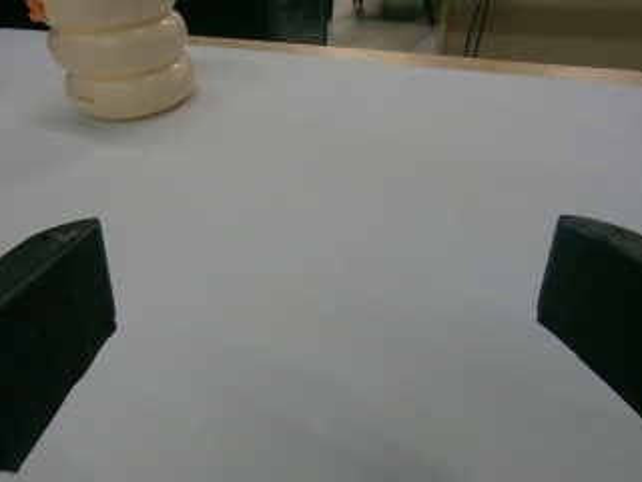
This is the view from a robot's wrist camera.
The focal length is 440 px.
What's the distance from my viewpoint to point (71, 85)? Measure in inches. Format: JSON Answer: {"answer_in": 12.5}
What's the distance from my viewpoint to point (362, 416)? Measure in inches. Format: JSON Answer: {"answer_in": 5.5}
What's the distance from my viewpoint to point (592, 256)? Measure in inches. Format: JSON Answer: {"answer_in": 3.2}
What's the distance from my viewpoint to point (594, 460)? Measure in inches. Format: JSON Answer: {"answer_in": 5.0}
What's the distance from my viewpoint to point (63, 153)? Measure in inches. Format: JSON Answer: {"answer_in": 11.5}
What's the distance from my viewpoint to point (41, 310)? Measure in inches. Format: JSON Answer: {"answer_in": 2.5}
